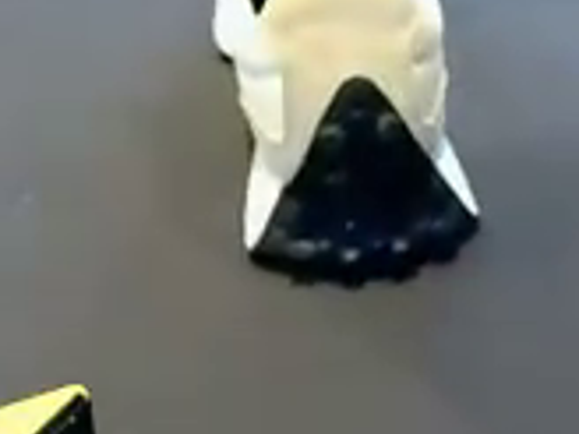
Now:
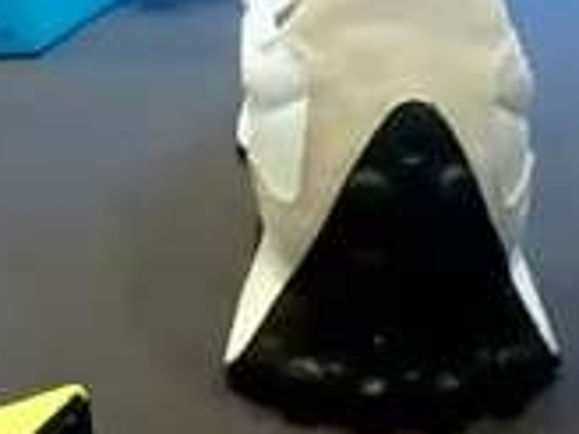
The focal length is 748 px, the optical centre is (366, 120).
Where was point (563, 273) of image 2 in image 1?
[485, 134]
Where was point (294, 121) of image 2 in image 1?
[273, 90]
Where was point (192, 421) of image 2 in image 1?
[229, 294]
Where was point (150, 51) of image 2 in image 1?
out of view
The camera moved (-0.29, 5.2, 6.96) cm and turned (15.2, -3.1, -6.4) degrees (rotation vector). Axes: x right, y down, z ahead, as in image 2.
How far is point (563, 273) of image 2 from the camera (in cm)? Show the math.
Same point in image 1: (485, 134)
Lens distortion: too large to triangulate
Depth by eye: about 25.9 cm
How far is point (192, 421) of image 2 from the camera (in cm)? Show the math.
Same point in image 1: (229, 294)
Lens distortion: too large to triangulate
Depth by eye: about 18.4 cm
